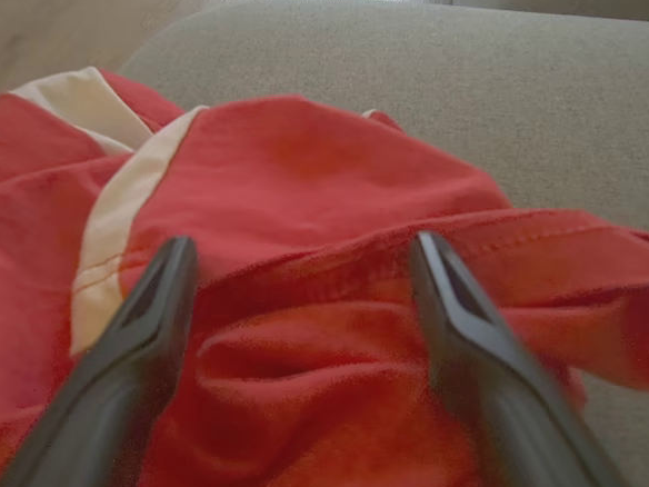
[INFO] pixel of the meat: Not in view
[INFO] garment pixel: (300, 171)
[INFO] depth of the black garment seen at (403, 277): No black garment visible
